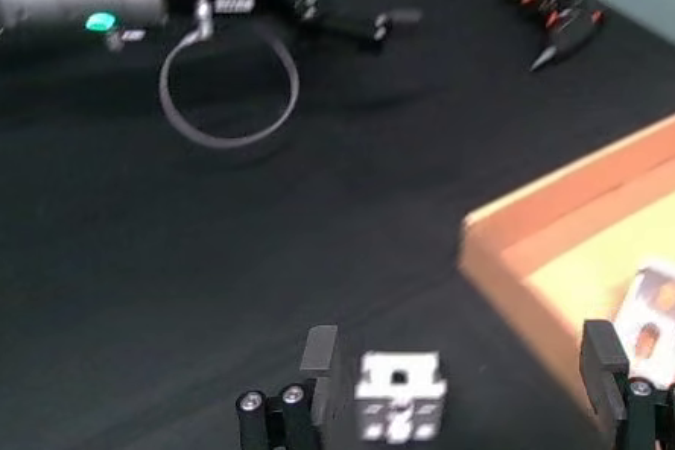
The angle iron @ (400, 397): how wide? Report lengths in centimeters. Just the number.

3.6

